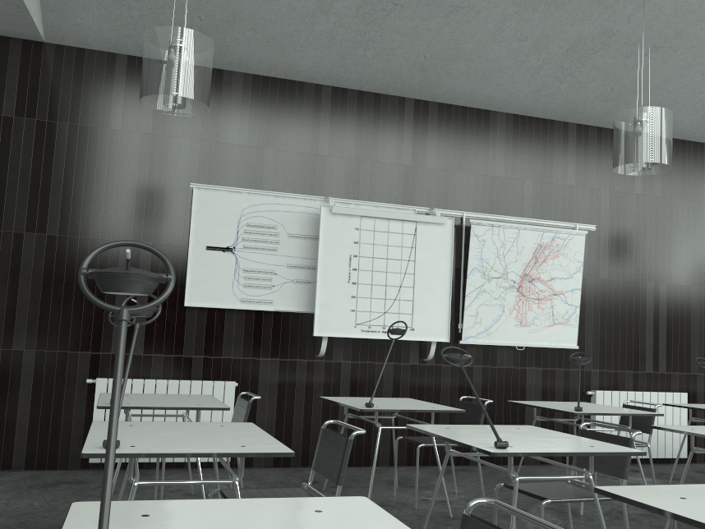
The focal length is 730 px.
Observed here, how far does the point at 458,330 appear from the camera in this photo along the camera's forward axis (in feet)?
21.2

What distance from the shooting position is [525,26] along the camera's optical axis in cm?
580

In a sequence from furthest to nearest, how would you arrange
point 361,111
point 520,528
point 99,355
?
point 361,111
point 99,355
point 520,528

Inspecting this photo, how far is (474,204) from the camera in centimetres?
665

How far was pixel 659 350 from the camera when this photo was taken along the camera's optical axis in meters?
7.09

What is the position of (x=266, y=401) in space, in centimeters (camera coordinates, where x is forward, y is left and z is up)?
(591, 70, -111)

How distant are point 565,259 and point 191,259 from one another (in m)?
3.37

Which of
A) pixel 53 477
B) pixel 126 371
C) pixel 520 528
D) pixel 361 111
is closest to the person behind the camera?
pixel 126 371

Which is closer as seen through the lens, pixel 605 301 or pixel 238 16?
pixel 238 16

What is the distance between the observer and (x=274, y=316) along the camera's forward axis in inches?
236

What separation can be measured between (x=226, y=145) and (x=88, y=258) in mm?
4981

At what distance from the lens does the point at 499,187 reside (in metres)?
6.75

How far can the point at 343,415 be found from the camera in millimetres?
6092

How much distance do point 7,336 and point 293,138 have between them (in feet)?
8.95

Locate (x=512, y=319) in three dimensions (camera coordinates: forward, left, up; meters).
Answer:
(6.54, -1.44, -0.49)

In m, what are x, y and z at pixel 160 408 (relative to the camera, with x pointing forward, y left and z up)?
(3.92, 1.03, -0.78)

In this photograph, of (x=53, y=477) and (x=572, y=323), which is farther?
(x=572, y=323)

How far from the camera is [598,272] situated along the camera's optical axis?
6963 mm

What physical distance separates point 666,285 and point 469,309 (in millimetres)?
2224

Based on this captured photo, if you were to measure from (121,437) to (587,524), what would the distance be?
301cm

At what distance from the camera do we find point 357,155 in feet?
20.9

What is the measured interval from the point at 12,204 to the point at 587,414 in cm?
439

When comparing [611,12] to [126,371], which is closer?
[126,371]
